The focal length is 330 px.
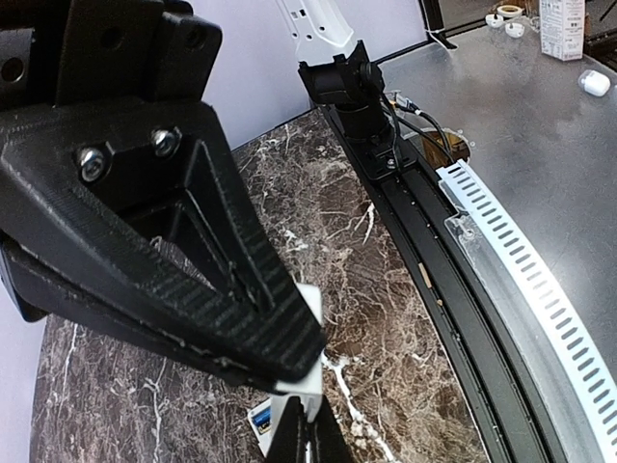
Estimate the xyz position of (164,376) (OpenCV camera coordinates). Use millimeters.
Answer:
(-170, 179, 363)

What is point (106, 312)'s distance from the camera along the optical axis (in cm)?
6.1

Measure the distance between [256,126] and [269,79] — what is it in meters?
0.105

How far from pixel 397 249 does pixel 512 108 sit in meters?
0.280

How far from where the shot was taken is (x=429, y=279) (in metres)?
0.313

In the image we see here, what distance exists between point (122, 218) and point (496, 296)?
0.299 m

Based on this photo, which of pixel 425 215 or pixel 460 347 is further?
pixel 425 215

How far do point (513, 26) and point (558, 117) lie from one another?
291mm

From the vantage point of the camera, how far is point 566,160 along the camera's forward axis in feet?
0.994

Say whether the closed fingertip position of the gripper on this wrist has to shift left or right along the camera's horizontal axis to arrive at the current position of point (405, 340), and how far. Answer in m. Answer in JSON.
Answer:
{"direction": "right", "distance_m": 0.094}

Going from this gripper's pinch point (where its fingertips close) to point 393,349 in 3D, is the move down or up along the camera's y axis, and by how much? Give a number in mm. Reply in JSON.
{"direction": "down", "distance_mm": 53}

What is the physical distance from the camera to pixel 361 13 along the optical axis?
526mm

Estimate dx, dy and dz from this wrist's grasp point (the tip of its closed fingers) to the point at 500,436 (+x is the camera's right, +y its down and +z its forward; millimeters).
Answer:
(159, 110, 105)

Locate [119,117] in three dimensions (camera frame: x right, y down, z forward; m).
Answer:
(-0.044, -0.028, 0.069)

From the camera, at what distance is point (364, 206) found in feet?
1.286

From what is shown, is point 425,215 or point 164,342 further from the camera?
point 425,215

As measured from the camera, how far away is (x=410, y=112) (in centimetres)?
43.7

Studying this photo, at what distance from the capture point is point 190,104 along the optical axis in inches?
3.48

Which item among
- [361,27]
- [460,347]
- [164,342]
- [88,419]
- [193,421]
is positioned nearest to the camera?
[164,342]

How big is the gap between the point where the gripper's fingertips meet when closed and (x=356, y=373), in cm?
21.0

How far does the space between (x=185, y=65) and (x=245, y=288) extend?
2.49 inches

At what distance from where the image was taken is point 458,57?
19.70 inches

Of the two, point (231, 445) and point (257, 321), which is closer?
point (257, 321)

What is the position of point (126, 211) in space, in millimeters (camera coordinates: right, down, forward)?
(-47, -6, 81)

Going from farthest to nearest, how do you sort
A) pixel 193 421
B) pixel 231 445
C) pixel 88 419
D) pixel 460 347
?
pixel 88 419 → pixel 193 421 → pixel 231 445 → pixel 460 347

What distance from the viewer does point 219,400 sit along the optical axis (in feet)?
1.043

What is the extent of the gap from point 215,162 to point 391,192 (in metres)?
0.333
